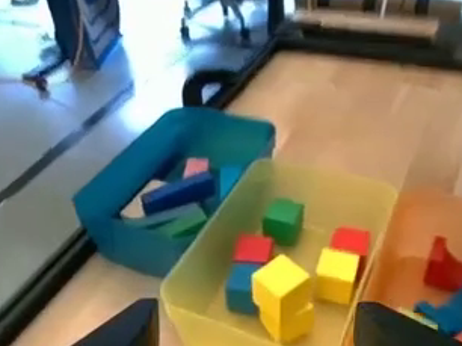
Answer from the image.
Image-space vertical direction of the green cube at x=284, y=210 relative to the block at x=338, y=265: up or down? Up
Ignoring left and right, is the yellow bin at x=349, y=201 up or down from the block at x=338, y=265 in the picture? Up
Is the green cube at x=284, y=210 less broad than 8.4 centimeters? (yes/no) Yes
left or right: which way should the block at x=338, y=265 move to be centred horizontally in the shot? Left
